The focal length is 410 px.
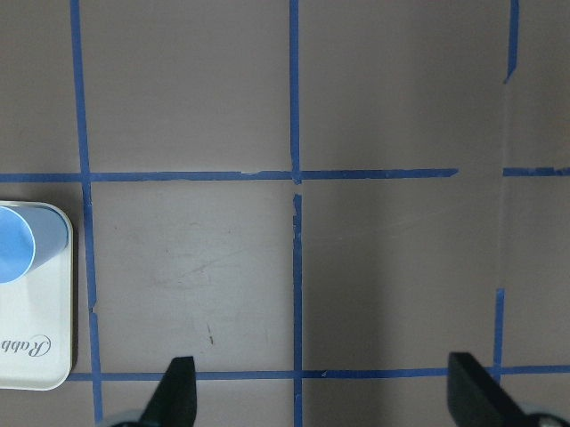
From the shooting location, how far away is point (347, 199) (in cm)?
47.4

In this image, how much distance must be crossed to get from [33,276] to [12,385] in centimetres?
13.5

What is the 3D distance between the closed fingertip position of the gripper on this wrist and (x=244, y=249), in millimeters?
326

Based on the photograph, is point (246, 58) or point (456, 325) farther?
point (456, 325)

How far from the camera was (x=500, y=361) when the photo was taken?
0.497 meters

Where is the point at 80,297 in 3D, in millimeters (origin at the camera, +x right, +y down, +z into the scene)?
(-242, 97, 484)

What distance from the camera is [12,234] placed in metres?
0.460

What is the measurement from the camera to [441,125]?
46.6cm

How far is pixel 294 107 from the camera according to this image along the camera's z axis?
1.519 feet

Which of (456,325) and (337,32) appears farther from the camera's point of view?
(456,325)

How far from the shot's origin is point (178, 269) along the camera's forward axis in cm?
48.1

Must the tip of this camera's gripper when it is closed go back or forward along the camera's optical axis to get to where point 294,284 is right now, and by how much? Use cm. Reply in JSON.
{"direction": "forward", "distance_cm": 32.4}

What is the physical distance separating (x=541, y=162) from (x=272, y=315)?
35.7 centimetres

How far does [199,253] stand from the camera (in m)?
0.480

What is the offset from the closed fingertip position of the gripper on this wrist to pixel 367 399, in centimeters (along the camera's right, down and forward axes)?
(8.4, 16.7, 34.0)

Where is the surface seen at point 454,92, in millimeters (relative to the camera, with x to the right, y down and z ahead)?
(187, -137, 463)

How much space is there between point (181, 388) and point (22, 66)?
0.472 metres

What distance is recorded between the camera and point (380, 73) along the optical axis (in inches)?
18.10

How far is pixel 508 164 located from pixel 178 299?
413 millimetres

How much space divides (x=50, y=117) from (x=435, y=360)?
0.527 meters

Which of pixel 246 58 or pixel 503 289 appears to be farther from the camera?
pixel 503 289

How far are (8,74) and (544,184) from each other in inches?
24.33

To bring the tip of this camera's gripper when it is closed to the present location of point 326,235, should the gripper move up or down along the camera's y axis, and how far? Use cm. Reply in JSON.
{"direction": "up", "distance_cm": 3.4}

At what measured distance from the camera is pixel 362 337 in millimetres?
492

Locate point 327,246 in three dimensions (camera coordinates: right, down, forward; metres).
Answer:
(0.046, 0.037, 0.480)
